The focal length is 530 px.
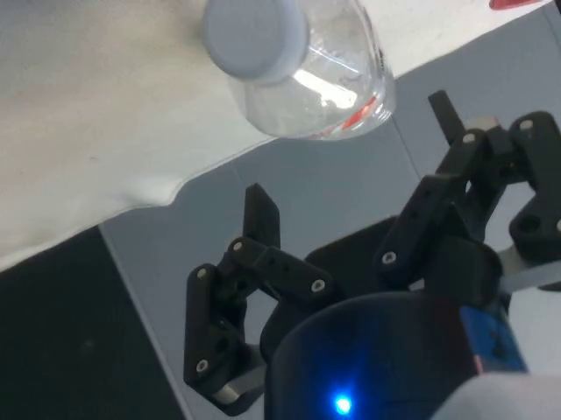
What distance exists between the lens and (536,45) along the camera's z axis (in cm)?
100.2

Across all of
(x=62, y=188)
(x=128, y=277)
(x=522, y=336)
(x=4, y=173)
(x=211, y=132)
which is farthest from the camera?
(x=128, y=277)

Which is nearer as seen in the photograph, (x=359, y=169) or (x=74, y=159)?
(x=74, y=159)

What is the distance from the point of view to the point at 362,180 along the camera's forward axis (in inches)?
45.22

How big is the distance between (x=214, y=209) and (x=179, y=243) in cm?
12.8

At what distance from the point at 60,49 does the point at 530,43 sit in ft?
3.317

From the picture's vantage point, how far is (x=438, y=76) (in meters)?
1.049

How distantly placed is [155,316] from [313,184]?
524mm

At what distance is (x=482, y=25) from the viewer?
566mm

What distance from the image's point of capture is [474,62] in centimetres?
103.0

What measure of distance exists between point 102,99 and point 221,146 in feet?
1.029

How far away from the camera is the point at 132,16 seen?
19.3cm

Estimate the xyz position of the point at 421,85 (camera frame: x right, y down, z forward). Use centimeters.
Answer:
(27.4, -26.6, 105.9)

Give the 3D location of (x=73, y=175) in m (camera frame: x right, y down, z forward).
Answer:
(-0.155, -0.033, 0.399)

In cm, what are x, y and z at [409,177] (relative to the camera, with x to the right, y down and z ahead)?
(26.8, -8.9, 112.2)

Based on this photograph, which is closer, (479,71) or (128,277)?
(479,71)

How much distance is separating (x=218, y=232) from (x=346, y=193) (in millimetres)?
319

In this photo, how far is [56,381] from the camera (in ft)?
3.653

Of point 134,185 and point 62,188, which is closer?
point 62,188

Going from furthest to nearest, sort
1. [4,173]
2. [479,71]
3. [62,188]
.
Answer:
[479,71], [62,188], [4,173]

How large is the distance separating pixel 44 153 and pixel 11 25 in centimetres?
16.1

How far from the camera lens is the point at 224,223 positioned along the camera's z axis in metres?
1.251

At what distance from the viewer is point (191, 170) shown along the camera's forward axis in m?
0.656
